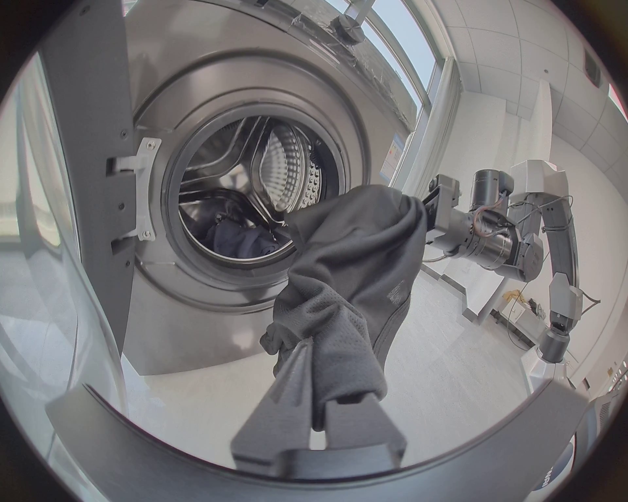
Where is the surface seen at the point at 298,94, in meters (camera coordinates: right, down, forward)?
(-0.022, -0.227, 0.191)

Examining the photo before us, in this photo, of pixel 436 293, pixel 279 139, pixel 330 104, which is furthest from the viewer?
pixel 436 293

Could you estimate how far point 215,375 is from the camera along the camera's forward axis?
364 mm

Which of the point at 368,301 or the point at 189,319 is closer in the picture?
the point at 368,301

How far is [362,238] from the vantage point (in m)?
0.135

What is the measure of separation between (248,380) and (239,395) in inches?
2.01

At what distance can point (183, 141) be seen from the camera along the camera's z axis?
0.146m

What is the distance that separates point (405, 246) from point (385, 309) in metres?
0.057

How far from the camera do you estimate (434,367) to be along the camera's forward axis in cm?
62.1

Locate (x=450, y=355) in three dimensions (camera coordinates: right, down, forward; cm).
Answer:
(79.4, 61.3, 71.9)

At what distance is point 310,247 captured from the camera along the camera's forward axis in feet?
0.459

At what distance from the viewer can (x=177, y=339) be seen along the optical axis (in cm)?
26.9

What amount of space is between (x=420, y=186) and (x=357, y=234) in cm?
209.9

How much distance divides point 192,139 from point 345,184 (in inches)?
10.65

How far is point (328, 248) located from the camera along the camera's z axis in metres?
0.131

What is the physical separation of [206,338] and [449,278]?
9.085 ft

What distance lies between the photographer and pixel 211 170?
39.5 cm

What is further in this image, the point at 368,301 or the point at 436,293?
the point at 436,293

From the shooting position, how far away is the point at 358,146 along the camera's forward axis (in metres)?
0.297

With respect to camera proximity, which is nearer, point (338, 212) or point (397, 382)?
point (338, 212)

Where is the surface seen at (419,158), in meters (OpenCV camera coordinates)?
(1.148, -1.007, 1.529)

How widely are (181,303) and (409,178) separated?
2.087 meters

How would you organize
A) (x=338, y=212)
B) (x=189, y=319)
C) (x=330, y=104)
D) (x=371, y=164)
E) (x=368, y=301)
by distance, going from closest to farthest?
1. (x=368, y=301)
2. (x=338, y=212)
3. (x=330, y=104)
4. (x=189, y=319)
5. (x=371, y=164)
